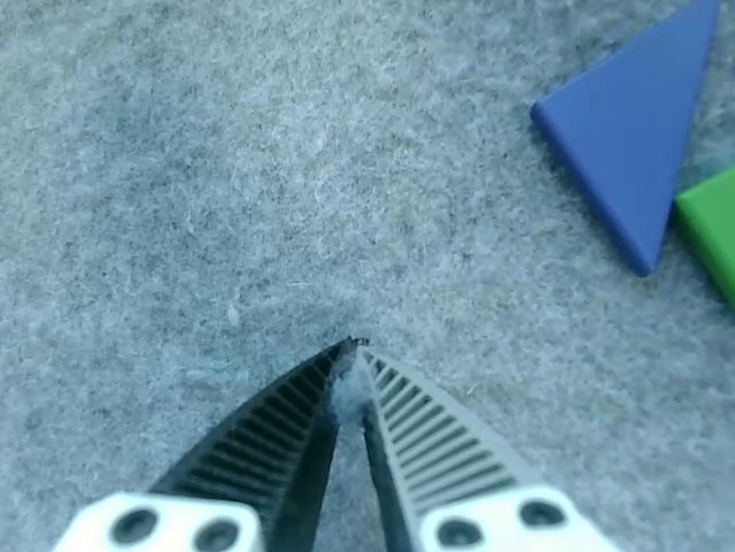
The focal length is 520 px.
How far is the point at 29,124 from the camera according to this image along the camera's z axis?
0.530 feet

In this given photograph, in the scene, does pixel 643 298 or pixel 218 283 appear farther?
pixel 218 283

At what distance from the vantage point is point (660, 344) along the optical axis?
11.4 cm

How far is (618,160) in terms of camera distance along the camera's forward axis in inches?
4.38

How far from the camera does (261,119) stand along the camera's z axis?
0.14m

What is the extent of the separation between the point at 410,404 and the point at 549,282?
4.6 cm

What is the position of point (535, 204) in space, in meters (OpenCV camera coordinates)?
(0.040, -0.017, 0.123)

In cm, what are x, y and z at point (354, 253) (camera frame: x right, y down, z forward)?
(-0.4, -0.6, 13.3)

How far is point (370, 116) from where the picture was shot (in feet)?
0.44

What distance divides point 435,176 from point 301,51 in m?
0.05

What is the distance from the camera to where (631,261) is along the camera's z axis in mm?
111

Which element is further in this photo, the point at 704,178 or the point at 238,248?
the point at 238,248

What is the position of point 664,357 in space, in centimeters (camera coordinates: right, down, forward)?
(6.5, 1.8, 11.4)

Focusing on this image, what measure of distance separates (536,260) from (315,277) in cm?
5.5

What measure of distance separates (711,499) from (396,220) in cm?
9.2

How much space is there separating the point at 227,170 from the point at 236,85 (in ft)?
0.08

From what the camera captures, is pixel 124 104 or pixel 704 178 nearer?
pixel 704 178

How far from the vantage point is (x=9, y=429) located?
0.15 meters

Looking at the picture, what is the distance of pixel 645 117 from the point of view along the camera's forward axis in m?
0.11

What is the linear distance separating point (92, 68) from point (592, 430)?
0.17 metres

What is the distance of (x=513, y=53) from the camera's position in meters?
0.13
